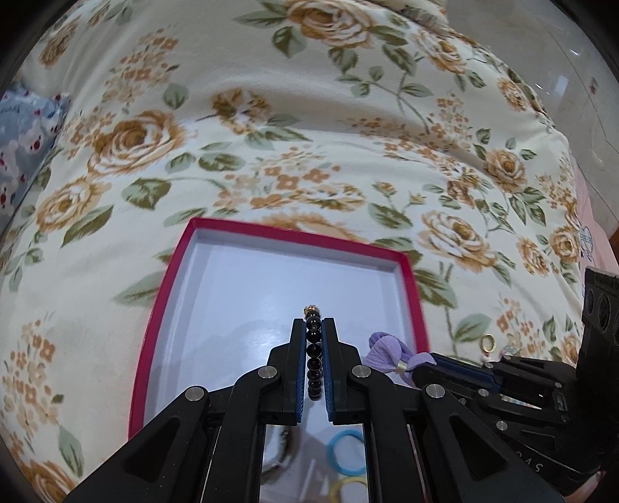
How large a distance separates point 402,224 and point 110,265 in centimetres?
35.4

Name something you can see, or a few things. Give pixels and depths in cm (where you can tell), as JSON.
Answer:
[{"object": "yellow ring", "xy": [348, 490]}, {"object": "red-rimmed box", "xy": [409, 293], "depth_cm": 21.1}, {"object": "blue ring", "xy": [346, 453]}, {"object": "black bead bracelet", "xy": [312, 350]}]

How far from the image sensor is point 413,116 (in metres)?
0.385

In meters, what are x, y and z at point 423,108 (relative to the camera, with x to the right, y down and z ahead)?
(0.228, -0.326, 0.378)

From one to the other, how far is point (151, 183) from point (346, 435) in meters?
0.361

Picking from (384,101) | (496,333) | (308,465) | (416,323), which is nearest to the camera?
(308,465)

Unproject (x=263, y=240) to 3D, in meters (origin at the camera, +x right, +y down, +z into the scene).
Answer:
(-0.046, -0.022, 0.214)

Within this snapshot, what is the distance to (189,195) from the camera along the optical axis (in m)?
0.259

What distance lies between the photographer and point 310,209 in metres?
0.283

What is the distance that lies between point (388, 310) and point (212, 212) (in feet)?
0.720

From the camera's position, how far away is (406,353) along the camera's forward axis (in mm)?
141

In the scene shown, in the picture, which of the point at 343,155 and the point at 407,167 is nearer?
the point at 343,155

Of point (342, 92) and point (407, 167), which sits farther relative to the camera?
point (407, 167)

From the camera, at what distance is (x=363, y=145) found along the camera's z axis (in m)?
0.388

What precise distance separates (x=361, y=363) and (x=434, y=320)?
0.593ft

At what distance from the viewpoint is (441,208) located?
0.343 m

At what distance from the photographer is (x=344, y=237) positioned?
0.268 m

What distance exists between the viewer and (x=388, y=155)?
0.390 m
